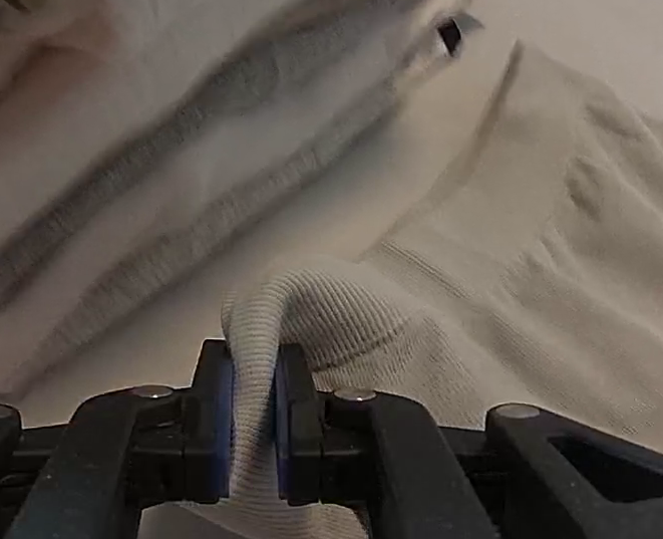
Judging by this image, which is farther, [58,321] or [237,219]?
[237,219]

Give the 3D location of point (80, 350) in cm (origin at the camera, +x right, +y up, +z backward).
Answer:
(-7.7, -2.6, -22.2)

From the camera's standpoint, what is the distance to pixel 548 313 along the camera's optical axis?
9.91 inches

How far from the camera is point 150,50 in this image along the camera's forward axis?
170mm

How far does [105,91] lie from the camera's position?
0.553 ft

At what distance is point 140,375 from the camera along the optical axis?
8.67 inches

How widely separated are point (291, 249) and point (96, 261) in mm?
79

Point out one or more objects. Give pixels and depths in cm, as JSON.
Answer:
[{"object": "pale beige knit garment", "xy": [656, 234], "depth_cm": 27.9}]

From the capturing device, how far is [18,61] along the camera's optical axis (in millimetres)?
161

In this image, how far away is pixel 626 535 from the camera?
69 millimetres

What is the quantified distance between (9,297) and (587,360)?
18.0 cm

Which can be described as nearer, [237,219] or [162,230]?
[162,230]

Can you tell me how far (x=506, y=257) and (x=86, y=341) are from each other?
147 millimetres

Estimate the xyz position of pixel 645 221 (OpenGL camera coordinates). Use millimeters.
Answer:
(126, 17, -281)

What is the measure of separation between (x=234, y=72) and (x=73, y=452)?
0.16 metres

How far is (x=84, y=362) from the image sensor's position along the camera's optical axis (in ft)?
0.72

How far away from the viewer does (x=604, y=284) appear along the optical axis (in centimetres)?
26.2

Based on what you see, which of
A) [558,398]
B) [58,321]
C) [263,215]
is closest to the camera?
[58,321]
